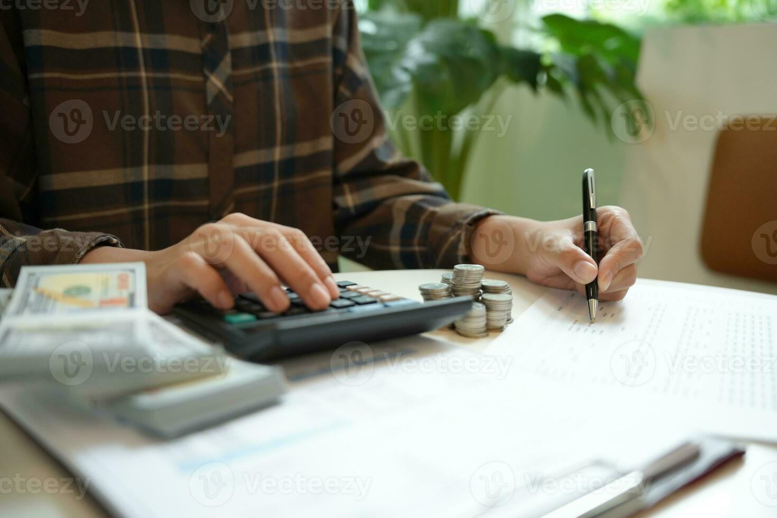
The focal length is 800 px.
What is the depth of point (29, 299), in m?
0.440
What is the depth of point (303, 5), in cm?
90.8
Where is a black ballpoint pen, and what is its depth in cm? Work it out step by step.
Position in the image: (590, 236)
Edge pixels: (588, 169), (592, 323)
Size in the image = √((592 − 588)² + (323 − 169)²) = 154 px
Physical size ≈ 12.8 cm
Distance from the camera = focal length × physical size ÷ size in the image = 800 × 12.8 ÷ 154 = 66.5 cm
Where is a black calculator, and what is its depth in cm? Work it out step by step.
Position in the image: (317, 327)
Edge pixels: (188, 327), (471, 306)
Size in the image = √((471 − 188)² + (327 − 306)²) = 284 px
Physical size ≈ 16.9 cm
Distance from the camera = focal length × physical size ÷ size in the image = 800 × 16.9 ÷ 284 = 47.6 cm
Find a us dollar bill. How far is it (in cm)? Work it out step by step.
Position in the image: (77, 290)
Edge pixels: (12, 295), (145, 284)
Size in the image = √((145 − 12)² + (295 − 284)²) = 133 px
Physical size ≈ 7.5 cm
Distance from the camera = focal length × physical size ÷ size in the image = 800 × 7.5 ÷ 133 = 45.1 cm
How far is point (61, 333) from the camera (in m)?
0.408
